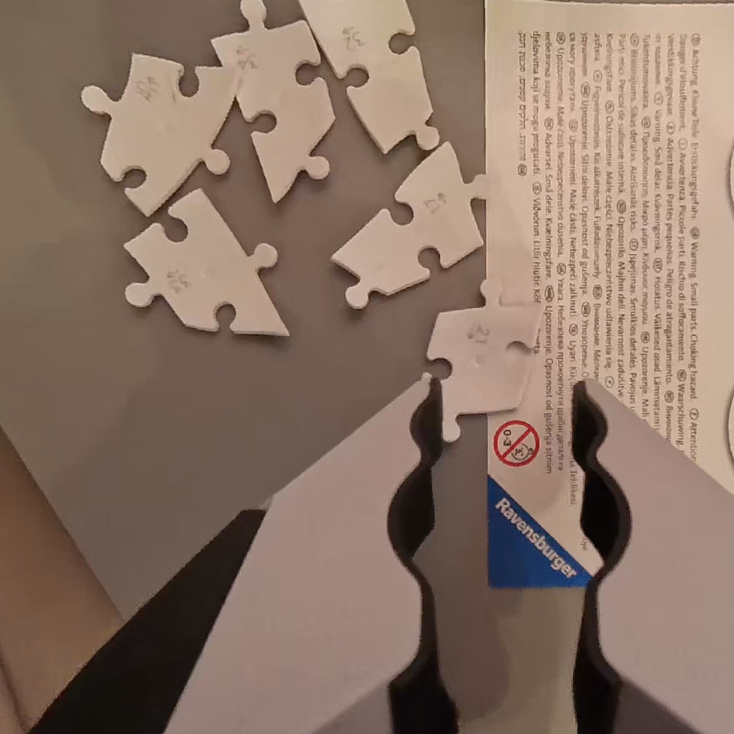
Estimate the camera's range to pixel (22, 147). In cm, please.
18.3 cm or so.
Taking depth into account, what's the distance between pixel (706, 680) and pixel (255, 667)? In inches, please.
I'd say 2.0 in.
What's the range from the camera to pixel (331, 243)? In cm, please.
About 17.0 cm.
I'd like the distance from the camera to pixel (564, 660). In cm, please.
15.1 cm or so.
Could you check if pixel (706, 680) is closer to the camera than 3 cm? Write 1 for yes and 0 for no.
0
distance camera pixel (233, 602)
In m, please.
Roughly 0.081 m.
